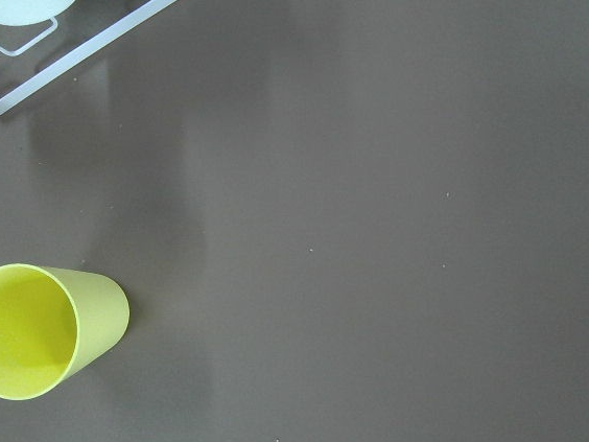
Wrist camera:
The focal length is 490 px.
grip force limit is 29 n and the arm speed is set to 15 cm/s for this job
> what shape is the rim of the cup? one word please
round
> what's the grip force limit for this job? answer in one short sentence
the grip force limit is 29 n.
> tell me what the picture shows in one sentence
a yellow cup lies on its side on a plain dark grey surface, with a white strip and part of a white object in the top left corner.
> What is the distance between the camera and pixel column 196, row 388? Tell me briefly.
345 mm, roughly.
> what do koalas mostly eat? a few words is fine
mostly eucalyptus leaves
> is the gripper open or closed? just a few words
can't tell from this view
